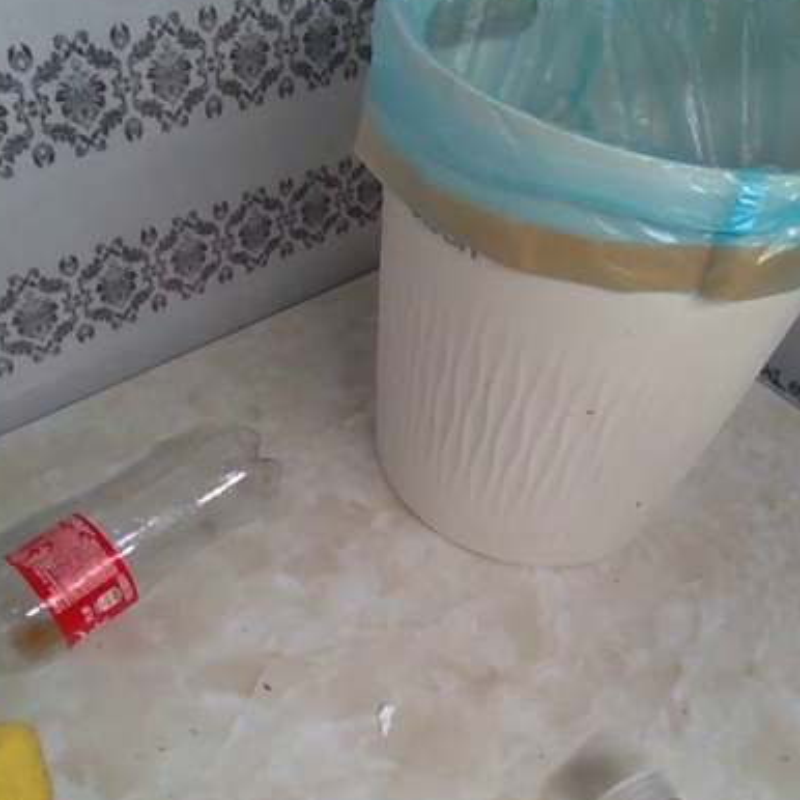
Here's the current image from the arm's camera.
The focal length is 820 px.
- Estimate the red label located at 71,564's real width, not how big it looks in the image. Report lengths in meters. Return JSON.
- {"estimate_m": 0.044}
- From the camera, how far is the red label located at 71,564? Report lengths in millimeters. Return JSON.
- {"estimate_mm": 431}
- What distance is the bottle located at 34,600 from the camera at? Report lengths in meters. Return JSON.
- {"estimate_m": 0.420}
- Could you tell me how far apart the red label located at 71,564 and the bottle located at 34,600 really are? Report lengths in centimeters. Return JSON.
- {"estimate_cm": 2.5}
